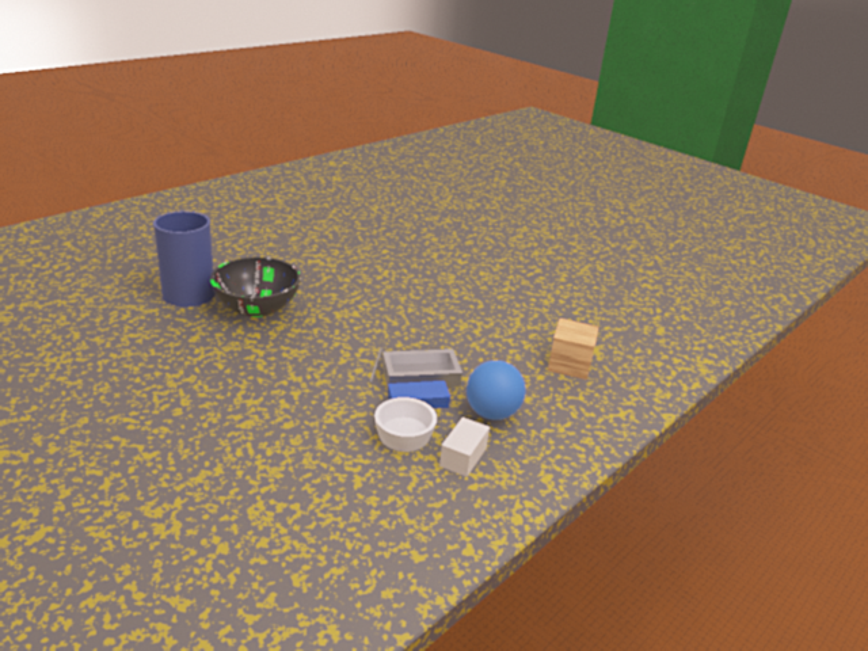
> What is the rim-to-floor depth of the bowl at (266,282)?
~43 millimetres
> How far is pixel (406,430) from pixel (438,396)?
~62 millimetres
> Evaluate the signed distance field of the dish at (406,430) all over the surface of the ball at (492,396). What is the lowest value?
~45 millimetres
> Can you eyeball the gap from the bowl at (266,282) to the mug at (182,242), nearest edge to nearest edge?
~6 millimetres
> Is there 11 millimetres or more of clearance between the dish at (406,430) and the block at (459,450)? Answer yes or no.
yes
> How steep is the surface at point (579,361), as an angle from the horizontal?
~90°
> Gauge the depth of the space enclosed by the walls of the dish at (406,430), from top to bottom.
~21 millimetres
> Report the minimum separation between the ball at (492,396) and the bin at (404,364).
~27 millimetres
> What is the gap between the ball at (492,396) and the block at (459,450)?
~27 millimetres
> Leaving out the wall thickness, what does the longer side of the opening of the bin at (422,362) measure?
~75 millimetres
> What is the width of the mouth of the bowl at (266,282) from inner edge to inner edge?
~110 millimetres
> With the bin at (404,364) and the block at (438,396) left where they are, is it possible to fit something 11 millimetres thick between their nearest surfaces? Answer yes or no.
no
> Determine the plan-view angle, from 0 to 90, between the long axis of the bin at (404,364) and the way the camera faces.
~76°
